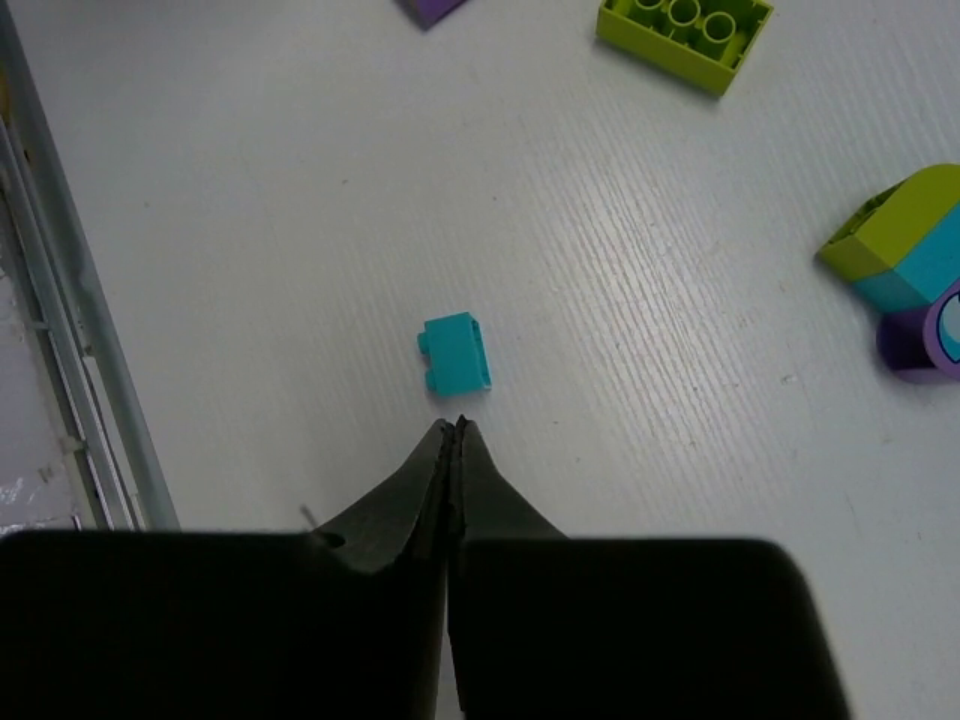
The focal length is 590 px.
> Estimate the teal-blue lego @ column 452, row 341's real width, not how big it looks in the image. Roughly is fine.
approx. 2 centimetres
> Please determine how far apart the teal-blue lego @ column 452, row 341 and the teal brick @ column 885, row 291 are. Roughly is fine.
approx. 17 centimetres
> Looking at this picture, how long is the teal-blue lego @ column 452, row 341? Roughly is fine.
approx. 3 centimetres
